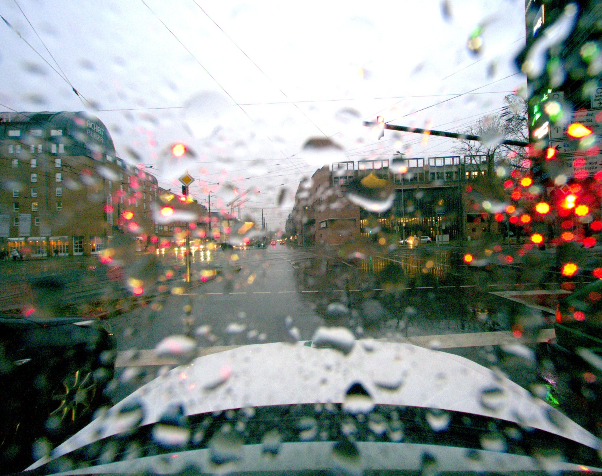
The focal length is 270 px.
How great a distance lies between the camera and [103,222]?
6156cm

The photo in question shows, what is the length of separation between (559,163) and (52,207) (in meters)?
74.3

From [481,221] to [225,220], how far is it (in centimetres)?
6683

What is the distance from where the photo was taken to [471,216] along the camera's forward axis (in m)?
72.5

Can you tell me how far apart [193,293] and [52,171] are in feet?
221

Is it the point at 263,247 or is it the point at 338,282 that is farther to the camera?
the point at 263,247

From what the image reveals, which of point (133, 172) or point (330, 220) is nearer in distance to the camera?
point (133, 172)

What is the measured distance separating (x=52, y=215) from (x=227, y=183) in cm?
6356

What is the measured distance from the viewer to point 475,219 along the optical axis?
242 feet

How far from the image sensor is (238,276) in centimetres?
1196

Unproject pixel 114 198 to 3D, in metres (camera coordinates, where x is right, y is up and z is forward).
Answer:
(-42.01, 8.79, 65.49)

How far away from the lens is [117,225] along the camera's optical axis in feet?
217

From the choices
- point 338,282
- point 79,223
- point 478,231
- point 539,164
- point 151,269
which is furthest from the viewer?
point 478,231

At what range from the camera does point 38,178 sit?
5645 centimetres

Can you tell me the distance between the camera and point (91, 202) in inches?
2286

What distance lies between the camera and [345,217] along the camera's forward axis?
6597 cm

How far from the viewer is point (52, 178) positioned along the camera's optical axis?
2230 inches

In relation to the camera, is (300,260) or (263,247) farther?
(300,260)

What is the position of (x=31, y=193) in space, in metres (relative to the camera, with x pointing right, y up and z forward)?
(-51.41, 8.42, 56.75)

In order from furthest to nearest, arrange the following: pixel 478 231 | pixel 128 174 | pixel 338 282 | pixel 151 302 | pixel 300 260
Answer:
pixel 300 260
pixel 478 231
pixel 128 174
pixel 338 282
pixel 151 302

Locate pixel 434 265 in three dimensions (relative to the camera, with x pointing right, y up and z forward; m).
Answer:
(7.23, -1.47, 14.31)

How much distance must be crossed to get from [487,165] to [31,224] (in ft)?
244

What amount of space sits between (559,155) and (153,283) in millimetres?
17963
